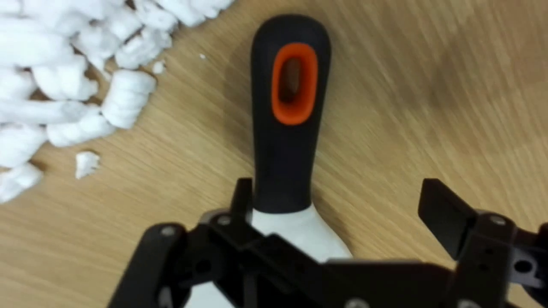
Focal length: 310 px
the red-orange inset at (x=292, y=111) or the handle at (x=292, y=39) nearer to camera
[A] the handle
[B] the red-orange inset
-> A
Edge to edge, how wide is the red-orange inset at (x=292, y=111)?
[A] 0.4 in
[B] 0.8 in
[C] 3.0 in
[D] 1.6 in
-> B
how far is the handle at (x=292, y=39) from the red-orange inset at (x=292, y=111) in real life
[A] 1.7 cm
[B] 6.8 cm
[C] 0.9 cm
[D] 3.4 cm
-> D
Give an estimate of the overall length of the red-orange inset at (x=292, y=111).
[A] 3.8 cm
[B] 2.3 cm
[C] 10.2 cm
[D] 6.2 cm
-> A
